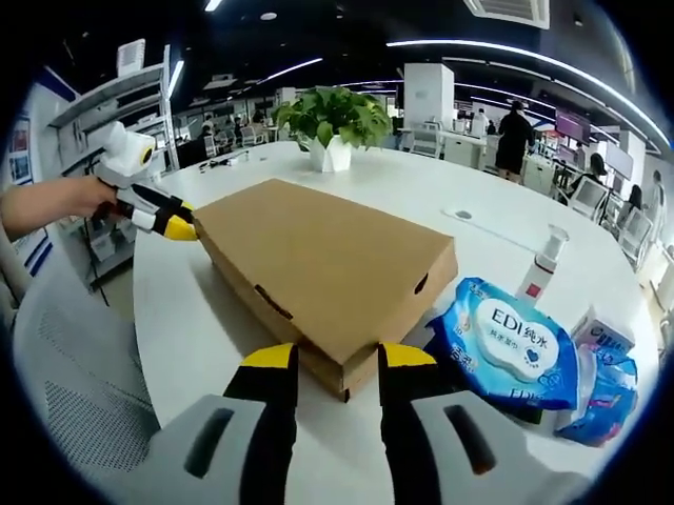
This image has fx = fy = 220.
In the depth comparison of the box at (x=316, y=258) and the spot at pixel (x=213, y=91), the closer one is the box at (x=316, y=258).
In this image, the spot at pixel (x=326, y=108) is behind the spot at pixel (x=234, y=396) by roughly 480 mm.
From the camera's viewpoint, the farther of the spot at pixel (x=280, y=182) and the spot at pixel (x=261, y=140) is the spot at pixel (x=261, y=140).
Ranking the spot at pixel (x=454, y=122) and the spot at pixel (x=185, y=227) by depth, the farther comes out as the spot at pixel (x=454, y=122).
